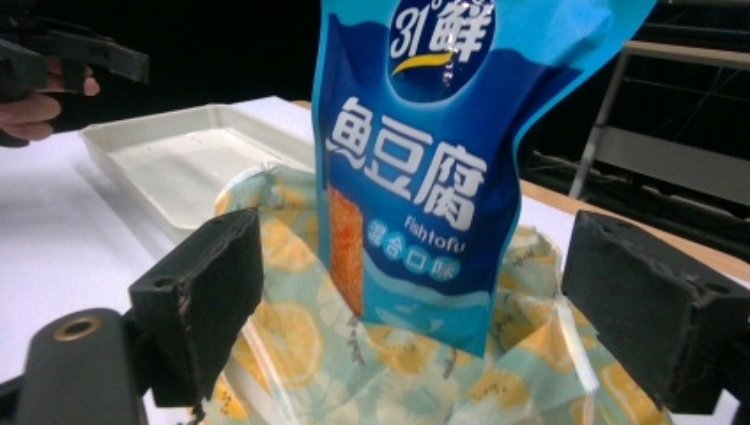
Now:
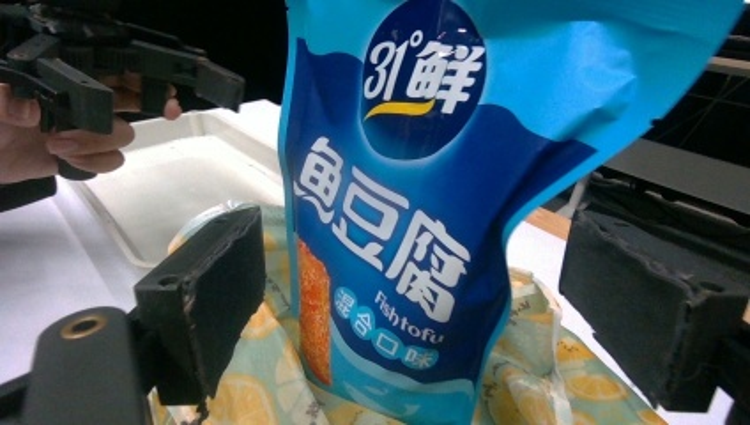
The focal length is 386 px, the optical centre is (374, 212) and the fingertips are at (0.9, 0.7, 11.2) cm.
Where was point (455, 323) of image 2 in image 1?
[475, 230]
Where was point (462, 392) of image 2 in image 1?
[479, 305]
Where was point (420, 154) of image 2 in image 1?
[441, 96]
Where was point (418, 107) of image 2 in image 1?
[439, 57]
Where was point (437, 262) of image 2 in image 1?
[459, 178]
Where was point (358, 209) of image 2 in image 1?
[388, 150]
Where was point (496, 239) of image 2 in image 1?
[507, 152]
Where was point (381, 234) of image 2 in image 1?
[408, 168]
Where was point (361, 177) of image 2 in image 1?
[390, 123]
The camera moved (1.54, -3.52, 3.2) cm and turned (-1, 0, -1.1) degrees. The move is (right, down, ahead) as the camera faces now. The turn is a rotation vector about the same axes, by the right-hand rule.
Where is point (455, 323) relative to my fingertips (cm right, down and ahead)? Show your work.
In image 1: (475, 230)
Lens distortion: small
Without the rotation = (475, 230) rotated by (1, 0, 1.1) degrees = (475, 225)
Disparity in y = 225 - 323 = -98 px
Pixels from centre = 225 - 212 = 13 px
Depth = (focal length × move down - pixels from centre × move ahead) / disparity = (386 × (-3.52) - 13 × 3.2) / (-98) = (-1358.72 - 41.6) / (-98) = -1400.32 / (-98) = 14.3 cm
Right of the camera = (x - centre x) × depth / focal length = (455 - 374) × 14.3 / 386 = 3.0 cm
Down from the camera = (y - centre y) × depth / focal length = (323 - 212) × 14.3 / 386 = 4.1 cm
Offset = (right, down, depth) - fingertips = (3.0, 4.1, 14.3) - (0.9, 0.7, 11.2) = (2.1, 3.4, 3.1) cm
Between the fingers? no
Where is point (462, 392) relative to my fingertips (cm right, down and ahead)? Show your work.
In image 1: (479, 305)
Lens distortion: small
Without the rotation = (479, 305) rotated by (1, 0, 1.1) degrees = (477, 300)
Disparity in y = 300 - 392 = -92 px
Pixels from centre = 300 - 212 = 88 px
Depth = (focal length × move down - pixels from centre × move ahead) / disparity = (386 × (-3.52) - 88 × 3.2) / (-92) = (-1358.72 - 281.6) / (-92) = -1640.32 / (-92) = 17.8 cm
Right of the camera = (x - centre x) × depth / focal length = (462 - 374) × 17.8 / 386 = 4.1 cm
Down from the camera = (y - centre y) × depth / focal length = (392 - 212) × 17.8 / 386 = 8.3 cm
Offset = (right, down, depth) - fingertips = (4.1, 8.3, 17.8) - (0.9, 0.7, 11.2) = (3.2, 7.6, 6.6) cm
Between the fingers? no
